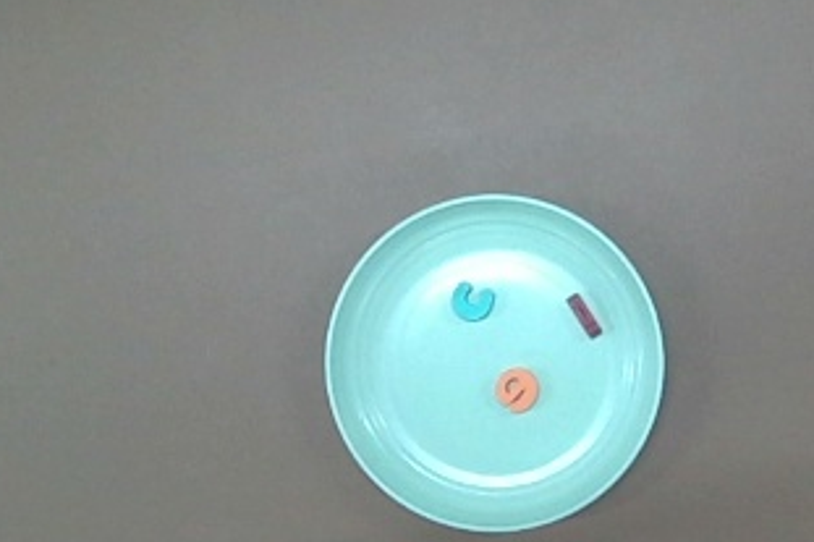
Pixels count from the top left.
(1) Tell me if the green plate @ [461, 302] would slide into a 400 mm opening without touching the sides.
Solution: Yes.
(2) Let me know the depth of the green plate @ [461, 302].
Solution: About 606 mm.
